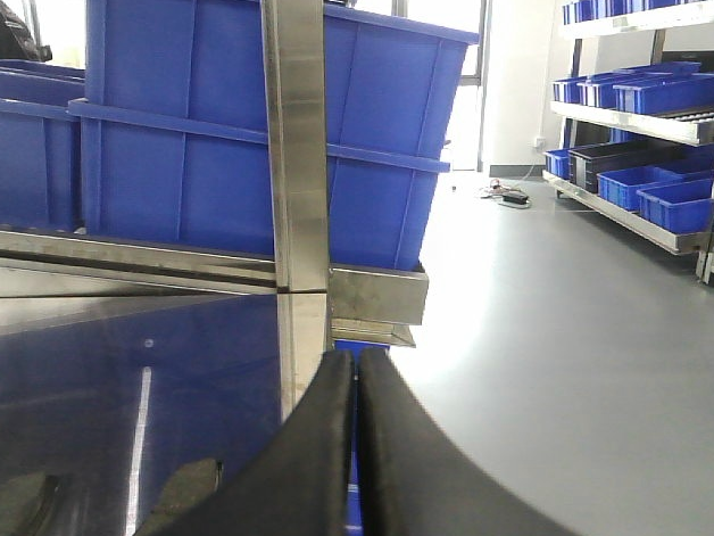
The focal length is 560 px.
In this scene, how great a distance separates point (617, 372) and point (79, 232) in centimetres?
208.0

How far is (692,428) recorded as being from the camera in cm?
190.0

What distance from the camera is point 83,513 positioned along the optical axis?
1.104 feet

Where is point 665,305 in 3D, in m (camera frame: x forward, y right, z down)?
(2.771, 1.503, 0.182)

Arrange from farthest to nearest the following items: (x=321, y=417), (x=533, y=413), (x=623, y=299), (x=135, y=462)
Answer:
(x=623, y=299)
(x=533, y=413)
(x=135, y=462)
(x=321, y=417)

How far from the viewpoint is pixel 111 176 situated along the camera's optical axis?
71.0cm

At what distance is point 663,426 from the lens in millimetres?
1915

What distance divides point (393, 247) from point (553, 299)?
229.3 centimetres

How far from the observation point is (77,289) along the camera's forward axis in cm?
65.5

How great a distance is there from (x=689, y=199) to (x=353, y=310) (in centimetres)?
326.7

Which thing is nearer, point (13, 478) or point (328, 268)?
point (13, 478)

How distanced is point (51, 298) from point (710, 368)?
7.850 feet

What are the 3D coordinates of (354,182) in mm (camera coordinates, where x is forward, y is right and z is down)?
(732, -4, -112)

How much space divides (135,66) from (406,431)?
0.69 metres

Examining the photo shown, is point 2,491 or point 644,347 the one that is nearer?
point 2,491

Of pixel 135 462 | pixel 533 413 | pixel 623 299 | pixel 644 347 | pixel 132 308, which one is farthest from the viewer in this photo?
pixel 623 299

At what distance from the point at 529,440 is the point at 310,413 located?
6.309ft

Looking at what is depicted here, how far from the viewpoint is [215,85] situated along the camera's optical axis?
2.215 feet

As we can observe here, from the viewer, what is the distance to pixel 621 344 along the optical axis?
95.85 inches

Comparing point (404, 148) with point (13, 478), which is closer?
point (13, 478)

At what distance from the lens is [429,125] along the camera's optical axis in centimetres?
71.8

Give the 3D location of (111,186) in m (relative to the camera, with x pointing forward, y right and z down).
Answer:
(0.714, -0.311, -0.104)

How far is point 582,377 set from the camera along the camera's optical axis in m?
2.20
